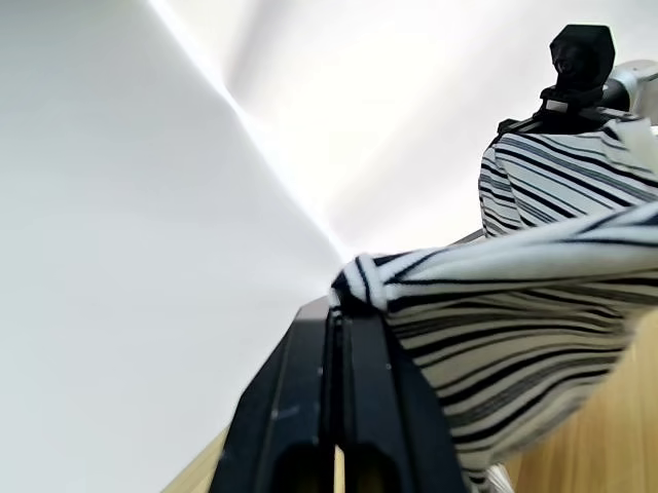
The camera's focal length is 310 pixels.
Depth-wise, which is further back, pixel x=423, y=307 or pixel x=48, y=473?
pixel x=48, y=473
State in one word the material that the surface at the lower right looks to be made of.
wood
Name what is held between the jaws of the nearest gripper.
striped cloth
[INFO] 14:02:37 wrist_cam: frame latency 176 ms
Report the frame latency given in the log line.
176 ms
how far the fabric at x=492, y=299 from pixel x=363, y=277
(Unit: inches)
1.5
Is pixel x=185, y=298 nearer the camera than the fabric at x=492, y=299, or is it the reverse?
fabric at x=492, y=299
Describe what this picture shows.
A dark gripper holds a black and white striped cloth, with another black device at the cloth's far end and a plain white backdrop behind.
Depth check: which is nearer the camera, pixel x=611, y=91 or pixel x=363, y=277?
pixel x=363, y=277
